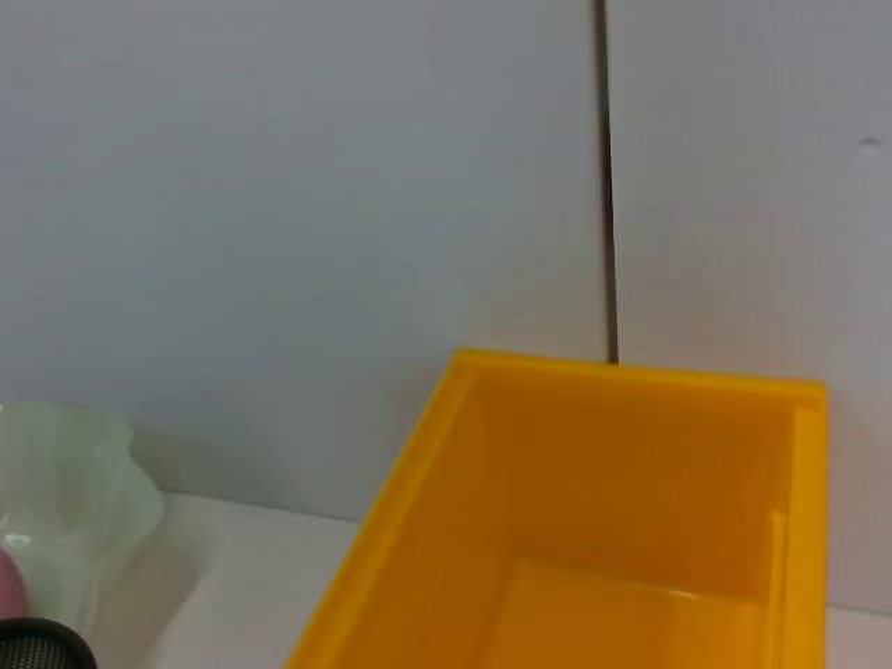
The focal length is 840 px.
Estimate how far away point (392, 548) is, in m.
0.27
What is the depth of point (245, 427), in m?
0.42
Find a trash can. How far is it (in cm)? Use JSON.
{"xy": [627, 559], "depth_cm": 37.5}
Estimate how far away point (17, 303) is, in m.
0.43
